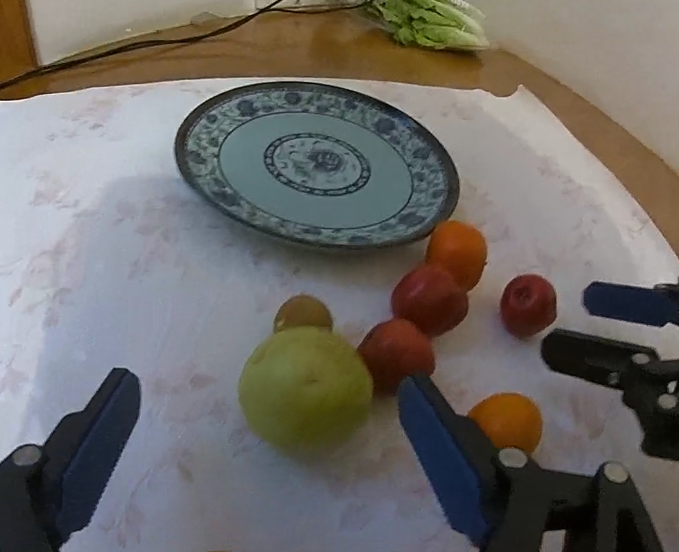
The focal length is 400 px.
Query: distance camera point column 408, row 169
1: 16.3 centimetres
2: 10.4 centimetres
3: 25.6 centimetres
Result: 3
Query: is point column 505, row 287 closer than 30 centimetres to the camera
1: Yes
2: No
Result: 1
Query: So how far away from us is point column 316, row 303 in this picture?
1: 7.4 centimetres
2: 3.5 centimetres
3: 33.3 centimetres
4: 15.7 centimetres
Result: 4
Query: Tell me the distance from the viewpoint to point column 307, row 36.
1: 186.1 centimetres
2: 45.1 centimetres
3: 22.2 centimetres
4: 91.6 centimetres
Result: 2
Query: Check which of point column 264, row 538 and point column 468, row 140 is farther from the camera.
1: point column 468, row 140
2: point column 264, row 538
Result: 1
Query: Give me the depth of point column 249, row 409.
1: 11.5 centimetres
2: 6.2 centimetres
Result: 1
